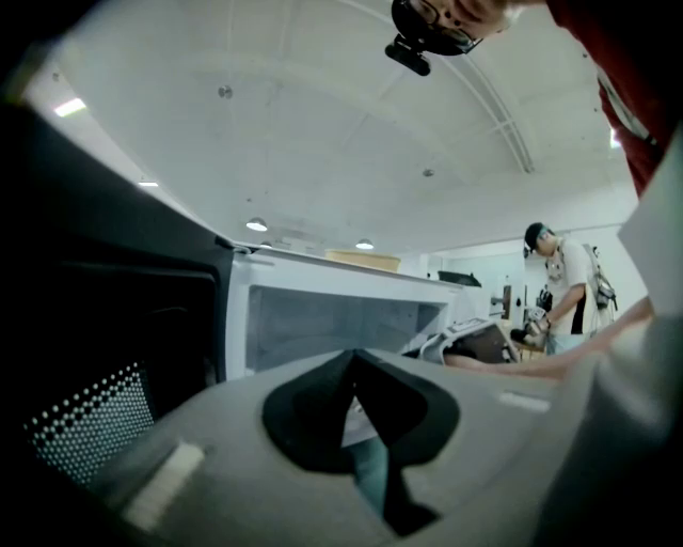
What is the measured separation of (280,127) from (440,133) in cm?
261.8

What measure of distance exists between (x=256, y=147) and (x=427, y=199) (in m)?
3.933

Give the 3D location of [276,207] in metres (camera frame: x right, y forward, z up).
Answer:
(-1.978, 4.171, 1.815)

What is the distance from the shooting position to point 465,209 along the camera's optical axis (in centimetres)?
276.6

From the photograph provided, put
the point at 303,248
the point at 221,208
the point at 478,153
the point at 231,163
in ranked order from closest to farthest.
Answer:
the point at 478,153
the point at 231,163
the point at 221,208
the point at 303,248

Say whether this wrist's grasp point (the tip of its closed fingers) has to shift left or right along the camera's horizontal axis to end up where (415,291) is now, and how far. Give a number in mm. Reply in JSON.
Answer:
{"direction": "right", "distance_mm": 72}

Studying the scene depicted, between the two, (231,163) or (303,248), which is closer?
(231,163)

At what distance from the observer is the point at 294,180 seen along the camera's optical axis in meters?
3.264

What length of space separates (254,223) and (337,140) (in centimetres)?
245.8

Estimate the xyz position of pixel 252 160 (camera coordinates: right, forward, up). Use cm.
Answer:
(-191.6, 261.3, 225.5)

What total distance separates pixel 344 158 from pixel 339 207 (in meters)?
1.552

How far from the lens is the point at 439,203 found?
3.309 metres

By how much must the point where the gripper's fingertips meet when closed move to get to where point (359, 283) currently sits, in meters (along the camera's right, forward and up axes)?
(0.003, 0.034, 0.043)

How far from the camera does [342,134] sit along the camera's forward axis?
2.241 metres

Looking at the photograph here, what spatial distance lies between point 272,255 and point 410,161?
11.563 ft

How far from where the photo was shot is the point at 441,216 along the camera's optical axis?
3.245 m

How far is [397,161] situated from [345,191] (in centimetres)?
141.0

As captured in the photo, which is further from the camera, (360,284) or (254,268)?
(360,284)

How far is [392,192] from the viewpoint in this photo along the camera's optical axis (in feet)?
11.626

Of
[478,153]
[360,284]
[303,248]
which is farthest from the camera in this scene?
[303,248]

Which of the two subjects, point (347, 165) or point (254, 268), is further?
point (347, 165)

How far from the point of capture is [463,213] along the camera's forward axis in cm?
280.3

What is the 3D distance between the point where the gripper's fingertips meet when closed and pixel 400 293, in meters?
0.082

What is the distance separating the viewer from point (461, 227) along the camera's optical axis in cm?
283.2

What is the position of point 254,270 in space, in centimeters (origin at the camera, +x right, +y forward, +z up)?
(-6.6, 10.5, 0.1)

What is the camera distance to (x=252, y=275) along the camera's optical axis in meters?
0.105
